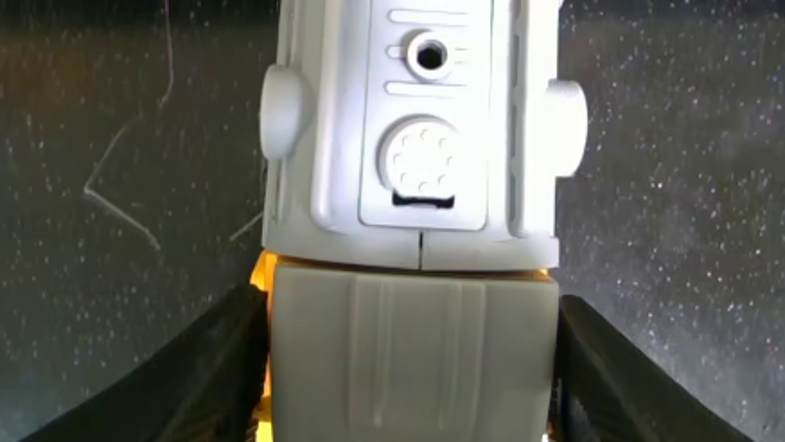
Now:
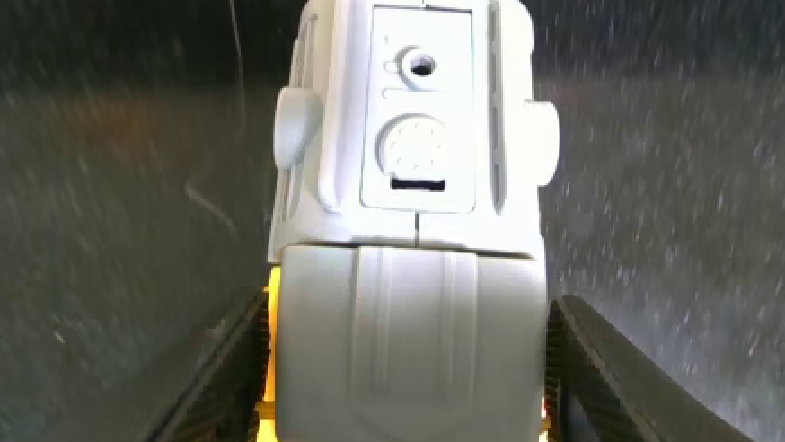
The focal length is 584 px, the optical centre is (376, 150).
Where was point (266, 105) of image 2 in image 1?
[210, 49]
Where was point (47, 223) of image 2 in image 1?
out of view
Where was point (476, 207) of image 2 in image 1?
moved
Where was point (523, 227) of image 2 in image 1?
moved
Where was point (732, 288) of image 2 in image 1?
out of view
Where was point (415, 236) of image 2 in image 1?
moved
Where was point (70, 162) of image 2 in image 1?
out of view
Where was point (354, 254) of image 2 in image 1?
moved
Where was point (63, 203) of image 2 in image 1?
out of view
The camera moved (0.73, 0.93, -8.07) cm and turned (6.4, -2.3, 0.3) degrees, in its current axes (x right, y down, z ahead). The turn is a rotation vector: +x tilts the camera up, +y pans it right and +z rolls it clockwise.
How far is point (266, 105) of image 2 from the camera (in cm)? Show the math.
In image 1: (210, 49)
Lens distortion: small
Without the rotation = (210, 49) rotated by (-6.4, 2.3, -0.3) degrees = (237, 117)
Parallax in x = 237 − 266 = -29 px
Pixels from centre = 237 − 376 = -139 px
Depth = (focal length × move right − pixels from centre × move ahead) / parallax = (584 × 0.73 − (-139) × (-8.07)) / (-29) = (426.32 − 1121.73) / (-29) = -695.41 / (-29) = 24.0 cm
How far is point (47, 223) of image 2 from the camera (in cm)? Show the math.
In image 1: out of view, so can't triangulate
Depth ≈ 22.1 cm
